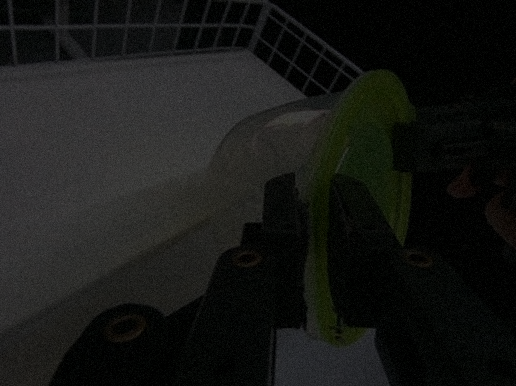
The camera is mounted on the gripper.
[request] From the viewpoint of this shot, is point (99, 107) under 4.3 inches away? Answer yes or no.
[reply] no
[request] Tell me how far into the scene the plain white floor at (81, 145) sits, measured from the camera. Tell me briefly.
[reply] Somewhere near 8.1 inches.
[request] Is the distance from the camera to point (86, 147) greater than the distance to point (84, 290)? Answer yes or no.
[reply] yes
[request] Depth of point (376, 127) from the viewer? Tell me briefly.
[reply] Approximately 6.2 inches.
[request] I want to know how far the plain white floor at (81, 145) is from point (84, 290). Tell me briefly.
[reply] I'd say 3.5 inches.
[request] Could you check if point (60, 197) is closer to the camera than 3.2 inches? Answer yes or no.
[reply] no
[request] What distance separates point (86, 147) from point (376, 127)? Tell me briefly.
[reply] Approximately 6.3 inches.
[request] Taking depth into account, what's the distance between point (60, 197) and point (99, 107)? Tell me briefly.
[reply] 3.2 inches or so.
